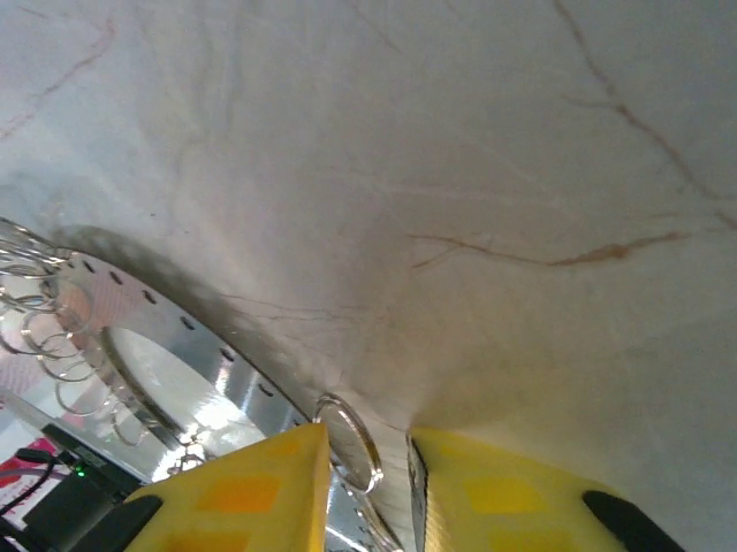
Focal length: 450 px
<question>Which one is closer up, the point at x=261, y=481 or the point at x=304, y=384?
(A) the point at x=304, y=384 (B) the point at x=261, y=481</question>
<answer>(B) the point at x=261, y=481</answer>
<question>What's the distance to the point at x=194, y=229 from the camera position?
(A) 173 millimetres (B) 87 millimetres (C) 44 millimetres</question>
<answer>(B) 87 millimetres</answer>
<question>How far does the point at x=342, y=426 sit from the point at x=283, y=375?
(A) 65 millimetres (B) 18 millimetres (C) 34 millimetres</question>
<answer>(B) 18 millimetres</answer>
<question>Guess how far the point at x=342, y=426 is from the lens.
(A) 296 millimetres (B) 104 millimetres (C) 176 millimetres</question>
<answer>(B) 104 millimetres</answer>
<question>Which object, the point at x=283, y=375 or the point at x=473, y=407, has more distance to the camera?
(A) the point at x=283, y=375 (B) the point at x=473, y=407</question>
<answer>(A) the point at x=283, y=375</answer>
<question>From the camera, how far is the point at x=349, y=523?
(A) 279 millimetres (B) 145 millimetres</question>
<answer>(B) 145 millimetres</answer>
